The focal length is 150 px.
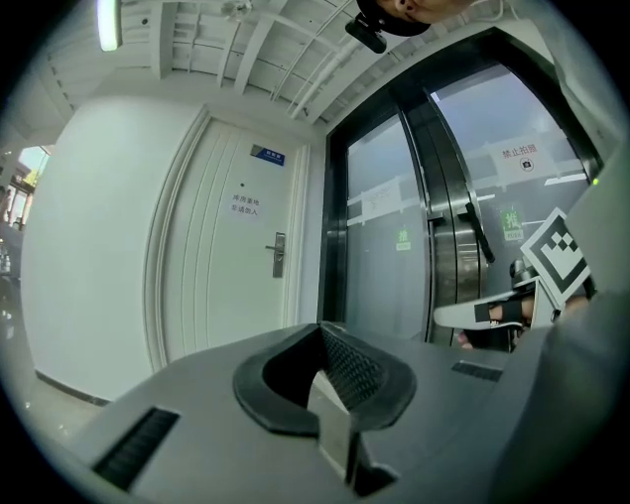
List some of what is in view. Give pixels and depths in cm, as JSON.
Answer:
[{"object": "white door", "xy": [221, 286], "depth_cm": 86.3}, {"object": "door lock", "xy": [277, 254], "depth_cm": 107.9}]

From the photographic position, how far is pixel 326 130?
1426 millimetres

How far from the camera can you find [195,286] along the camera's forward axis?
77.8cm

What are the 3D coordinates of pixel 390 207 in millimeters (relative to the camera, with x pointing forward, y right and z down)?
(875, 480, -282)

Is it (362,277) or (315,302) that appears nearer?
(362,277)

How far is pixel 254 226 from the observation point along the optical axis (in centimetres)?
100.6

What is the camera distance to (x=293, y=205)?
3.790 ft

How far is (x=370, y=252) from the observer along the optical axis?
982 mm

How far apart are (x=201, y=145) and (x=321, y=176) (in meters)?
1.035

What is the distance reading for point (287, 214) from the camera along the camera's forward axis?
1.143 meters

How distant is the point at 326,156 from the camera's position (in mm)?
1364

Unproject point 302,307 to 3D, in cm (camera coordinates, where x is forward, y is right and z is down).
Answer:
(111.5, -10.0, 42.5)

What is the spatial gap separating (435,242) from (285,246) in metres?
0.952

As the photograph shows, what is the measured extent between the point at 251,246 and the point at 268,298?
381 mm

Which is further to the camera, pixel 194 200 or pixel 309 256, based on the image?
pixel 309 256

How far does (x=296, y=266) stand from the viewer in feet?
3.612

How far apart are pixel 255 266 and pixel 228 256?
190 mm
